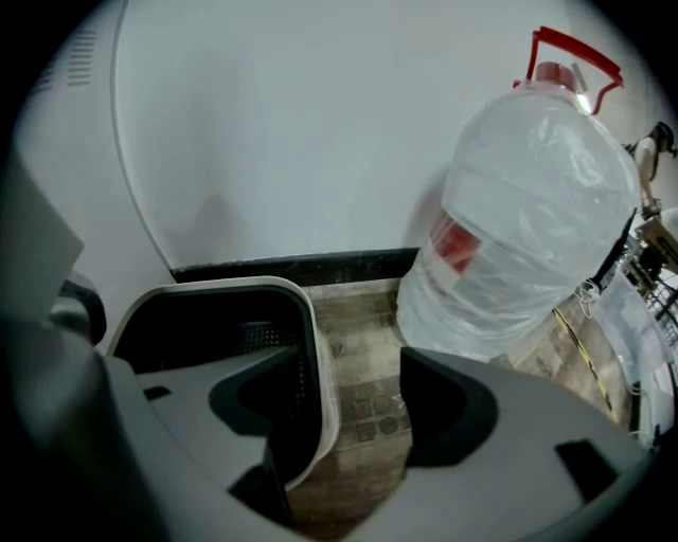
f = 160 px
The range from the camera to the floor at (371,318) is 35.0 cm.
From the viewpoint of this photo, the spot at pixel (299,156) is 22.2 cm away.
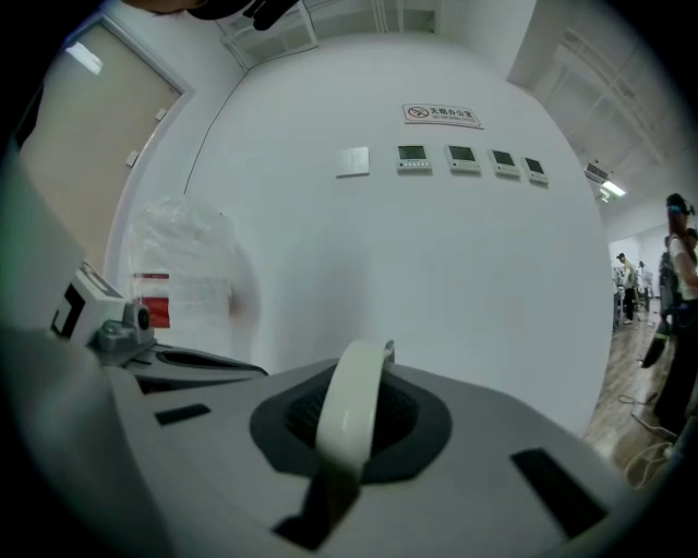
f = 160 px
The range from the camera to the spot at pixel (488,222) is 30.1 cm.
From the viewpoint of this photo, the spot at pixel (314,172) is 39.1 cm away.
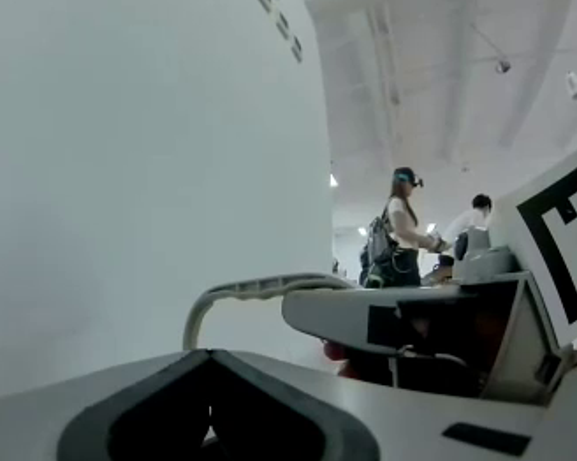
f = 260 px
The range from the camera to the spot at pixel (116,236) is 23.4 cm.
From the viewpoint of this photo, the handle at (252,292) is 20.4 cm away.
